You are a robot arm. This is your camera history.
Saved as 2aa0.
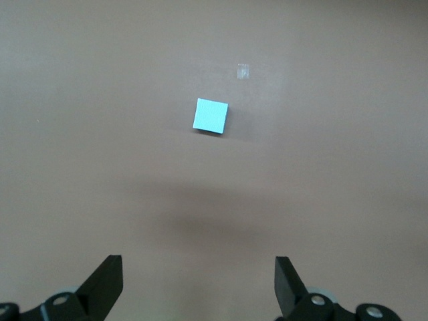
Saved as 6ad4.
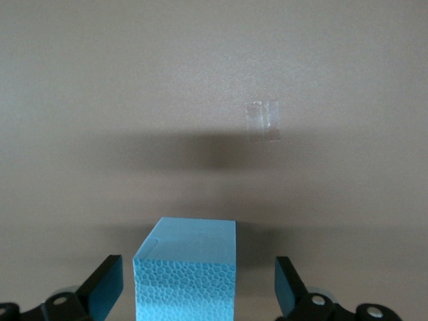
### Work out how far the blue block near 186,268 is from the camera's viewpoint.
~161 millimetres.

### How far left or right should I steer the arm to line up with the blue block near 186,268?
8 millimetres left.

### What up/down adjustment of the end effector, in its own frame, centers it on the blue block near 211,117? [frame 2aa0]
124 millimetres up.

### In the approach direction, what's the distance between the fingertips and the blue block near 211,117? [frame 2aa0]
~382 millimetres.

